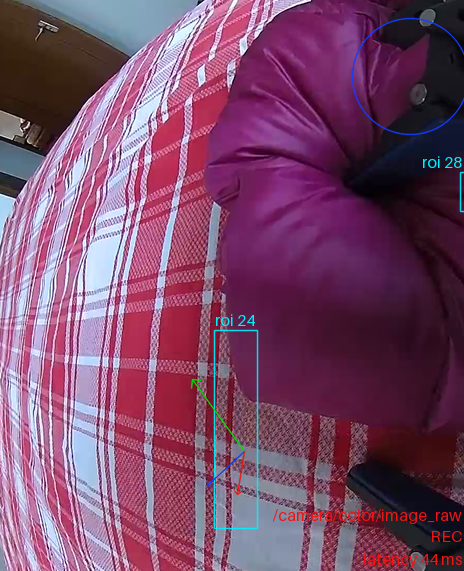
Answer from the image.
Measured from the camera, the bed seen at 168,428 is 16.5 cm away.
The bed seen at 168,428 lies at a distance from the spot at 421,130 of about 17.7 cm.
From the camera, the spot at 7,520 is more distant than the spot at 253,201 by 35.6 cm.
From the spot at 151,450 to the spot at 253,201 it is 15.1 cm.
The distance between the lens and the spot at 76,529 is 21.8 cm.
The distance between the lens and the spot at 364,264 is 9.1 cm.
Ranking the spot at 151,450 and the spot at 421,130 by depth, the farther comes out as the spot at 151,450.
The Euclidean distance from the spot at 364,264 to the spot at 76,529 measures 33.1 cm.
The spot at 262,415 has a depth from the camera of 13.0 cm.
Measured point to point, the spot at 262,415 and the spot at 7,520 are 79.5 cm apart.
